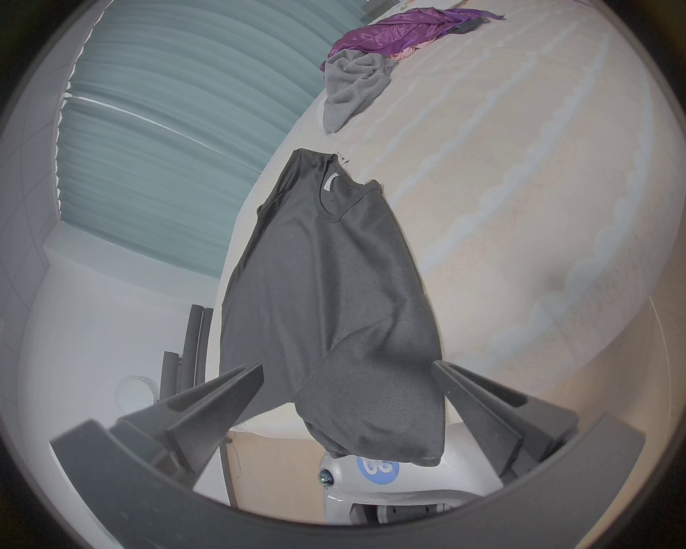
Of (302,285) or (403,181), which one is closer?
(403,181)

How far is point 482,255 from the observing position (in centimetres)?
10.1

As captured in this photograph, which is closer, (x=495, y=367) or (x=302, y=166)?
(x=495, y=367)

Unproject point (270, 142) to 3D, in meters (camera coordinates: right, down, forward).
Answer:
(-0.597, -1.086, 1.258)

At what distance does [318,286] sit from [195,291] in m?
2.597

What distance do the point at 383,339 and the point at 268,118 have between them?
1699 millimetres

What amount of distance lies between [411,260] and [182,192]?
83.90 inches

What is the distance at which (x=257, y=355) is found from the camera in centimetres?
28.2

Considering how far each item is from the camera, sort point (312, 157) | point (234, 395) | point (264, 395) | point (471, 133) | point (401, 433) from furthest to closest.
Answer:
point (312, 157), point (264, 395), point (471, 133), point (401, 433), point (234, 395)

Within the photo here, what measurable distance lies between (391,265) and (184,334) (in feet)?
8.453

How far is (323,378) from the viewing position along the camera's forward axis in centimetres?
15.7

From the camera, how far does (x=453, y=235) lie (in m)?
0.120

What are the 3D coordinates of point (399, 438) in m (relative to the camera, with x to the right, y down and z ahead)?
(0.040, 0.115, 0.101)

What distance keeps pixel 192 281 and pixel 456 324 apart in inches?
110.28

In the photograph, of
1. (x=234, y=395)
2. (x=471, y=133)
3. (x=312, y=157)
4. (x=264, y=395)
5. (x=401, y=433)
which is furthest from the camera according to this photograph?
(x=312, y=157)

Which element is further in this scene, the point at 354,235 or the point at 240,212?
the point at 240,212

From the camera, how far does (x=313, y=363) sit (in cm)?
17.9

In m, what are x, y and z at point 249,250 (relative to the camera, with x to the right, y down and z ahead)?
(-0.269, -0.070, 0.497)

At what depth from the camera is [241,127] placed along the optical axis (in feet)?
3.590

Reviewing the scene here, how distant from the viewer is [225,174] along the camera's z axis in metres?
1.355

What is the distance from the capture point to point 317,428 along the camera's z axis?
15.3cm

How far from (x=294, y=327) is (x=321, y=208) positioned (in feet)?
0.571

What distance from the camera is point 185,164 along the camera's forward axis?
1.152 m
